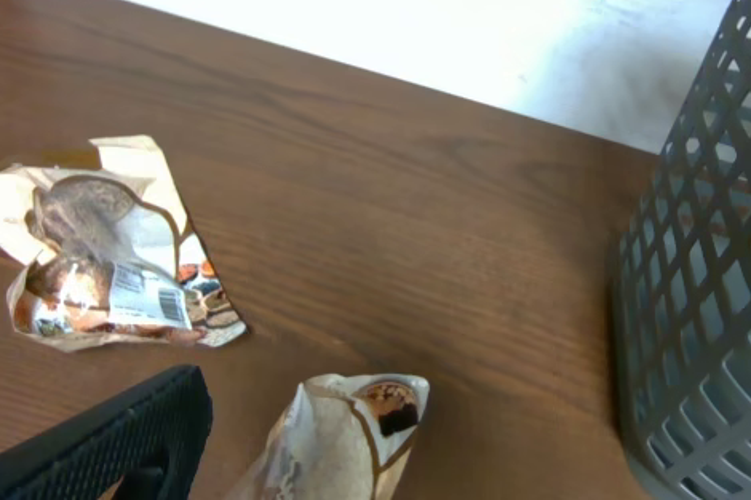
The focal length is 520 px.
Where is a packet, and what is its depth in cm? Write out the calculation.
Location: (79, 210)
Edge pixels: (7, 297), (186, 211)
Span in the image = sqrt((186 - 7)**2 + (297 - 211)**2) = 199 px
Actual span ~ 12.7 cm
Distance = focal length * actual span / span in the image = 520 * 12.7 / 199 = 33.2 cm
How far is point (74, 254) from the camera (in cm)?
28.7
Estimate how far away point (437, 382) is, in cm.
34.6
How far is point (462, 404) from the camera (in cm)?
34.0
